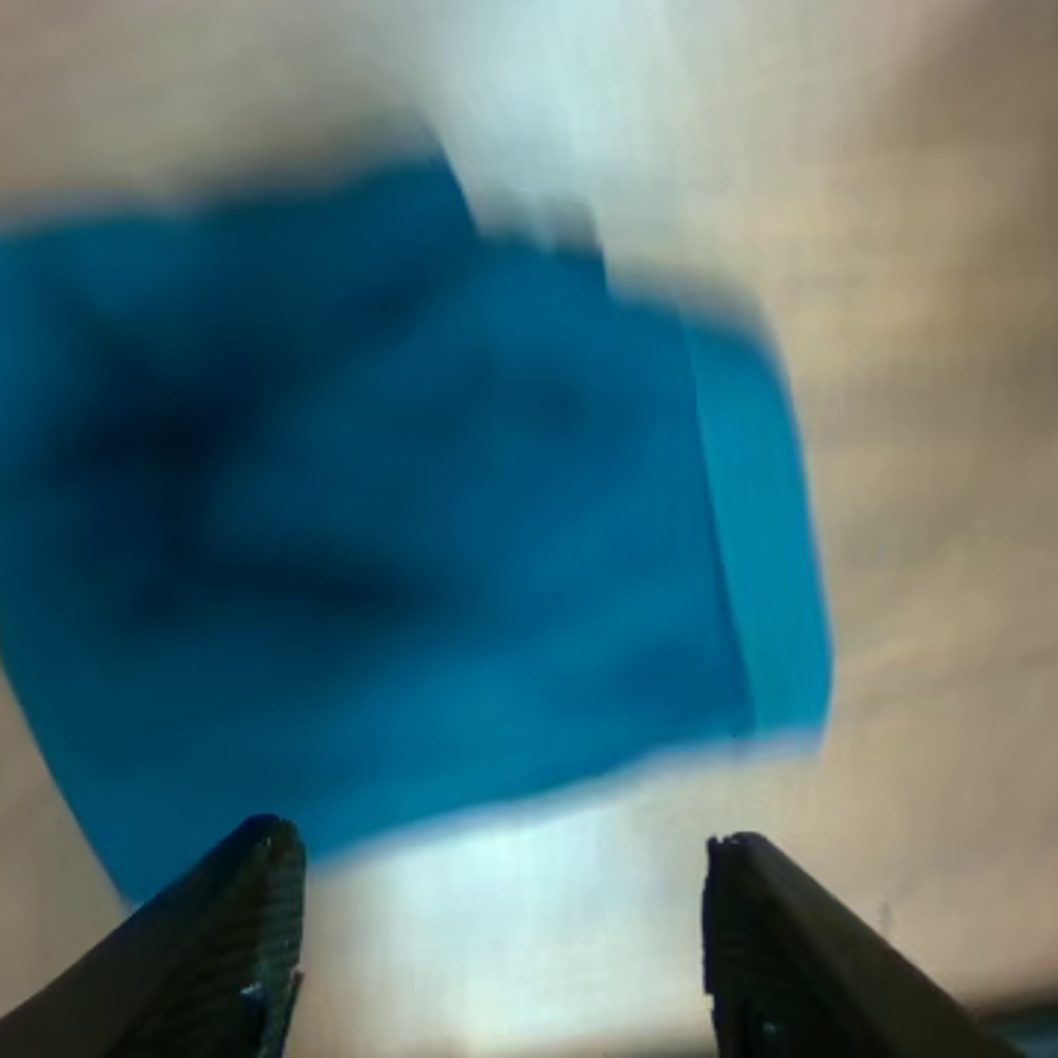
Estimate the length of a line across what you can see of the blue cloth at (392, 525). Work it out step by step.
Actual span ≈ 22.7 cm
Edges: (328, 192), (448, 809)
Span in the image = √((448 - 328)² + (809 - 192)²) = 629 px
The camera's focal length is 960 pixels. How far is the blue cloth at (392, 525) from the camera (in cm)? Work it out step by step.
Depth = focal length · actual span / span in the image = 960 · 22.7 / 629 = 34.6 cm
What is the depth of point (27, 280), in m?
0.29
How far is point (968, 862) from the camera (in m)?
0.41
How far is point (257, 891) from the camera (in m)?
0.08
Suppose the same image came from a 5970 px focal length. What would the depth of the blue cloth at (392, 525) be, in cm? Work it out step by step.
Depth = focal length · actual span / span in the image = 5970 · 22.7 / 629 = 215.5 cm
